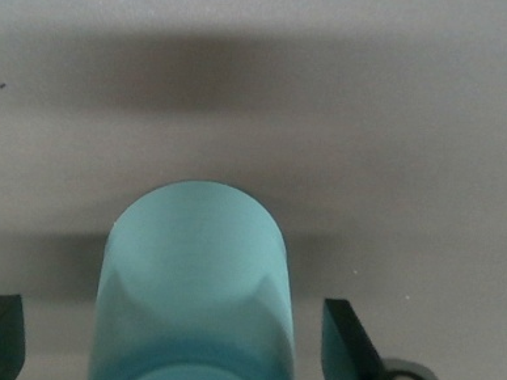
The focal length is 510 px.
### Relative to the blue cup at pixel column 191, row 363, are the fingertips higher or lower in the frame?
higher

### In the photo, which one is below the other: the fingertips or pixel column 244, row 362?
pixel column 244, row 362

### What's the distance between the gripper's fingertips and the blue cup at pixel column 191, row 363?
47 mm

